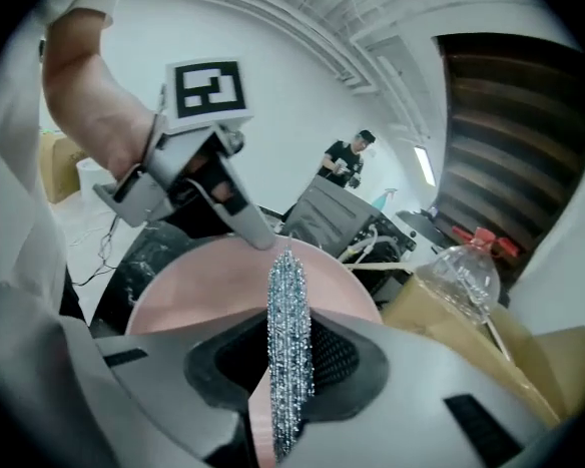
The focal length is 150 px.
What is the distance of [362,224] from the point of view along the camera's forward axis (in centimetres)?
54.7

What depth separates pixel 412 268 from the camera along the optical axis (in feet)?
0.96

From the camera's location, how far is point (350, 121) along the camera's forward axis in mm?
1878

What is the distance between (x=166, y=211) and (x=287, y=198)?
88.97 inches

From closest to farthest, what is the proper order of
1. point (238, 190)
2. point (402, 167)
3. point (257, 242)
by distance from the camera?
point (238, 190)
point (257, 242)
point (402, 167)

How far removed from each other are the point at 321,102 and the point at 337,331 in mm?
2423

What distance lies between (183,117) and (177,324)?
0.20 m

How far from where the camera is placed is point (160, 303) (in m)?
0.13

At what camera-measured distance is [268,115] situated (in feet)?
5.21

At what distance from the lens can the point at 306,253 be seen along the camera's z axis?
0.628 ft

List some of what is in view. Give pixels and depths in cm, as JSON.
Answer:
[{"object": "scrubber", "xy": [288, 328], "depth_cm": 7.7}, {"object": "plate", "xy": [196, 283], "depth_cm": 15.0}]

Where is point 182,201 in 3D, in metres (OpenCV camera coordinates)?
(-0.120, -0.035, 0.143)

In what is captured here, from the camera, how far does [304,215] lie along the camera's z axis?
2.904 ft

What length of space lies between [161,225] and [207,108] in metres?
0.33

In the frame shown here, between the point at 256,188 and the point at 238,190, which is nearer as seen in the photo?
the point at 238,190

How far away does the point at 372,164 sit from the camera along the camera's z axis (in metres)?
2.36

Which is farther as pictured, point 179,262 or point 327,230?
point 327,230

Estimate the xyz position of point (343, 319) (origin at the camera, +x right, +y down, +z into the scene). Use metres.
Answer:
(0.030, 0.051, 0.082)
